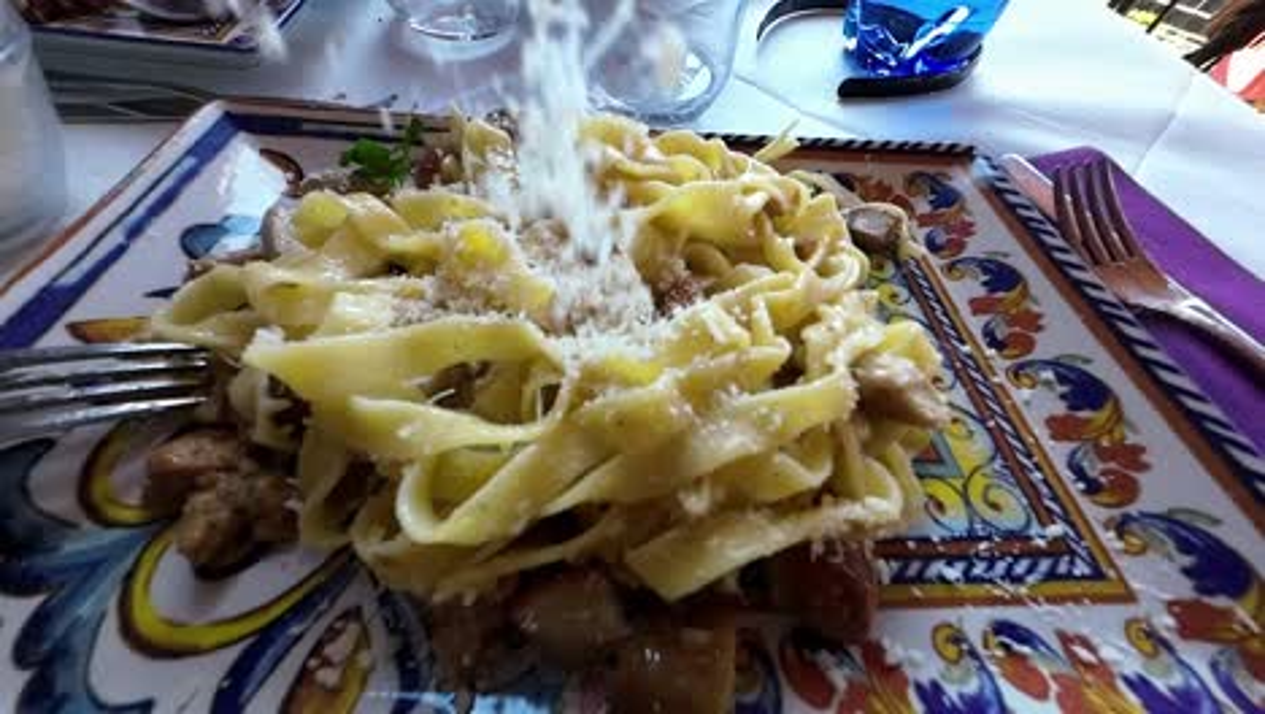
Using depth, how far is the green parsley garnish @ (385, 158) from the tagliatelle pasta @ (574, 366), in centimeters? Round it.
Just about 11 centimeters.
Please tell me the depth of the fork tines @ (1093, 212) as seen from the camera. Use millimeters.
Estimated at 408 millimeters.
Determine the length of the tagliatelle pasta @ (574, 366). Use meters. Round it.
I'd guess 0.18 meters.
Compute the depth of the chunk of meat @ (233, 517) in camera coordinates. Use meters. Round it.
Estimated at 0.29 meters.
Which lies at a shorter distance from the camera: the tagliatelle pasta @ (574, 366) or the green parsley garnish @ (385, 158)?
The closer one is the tagliatelle pasta.
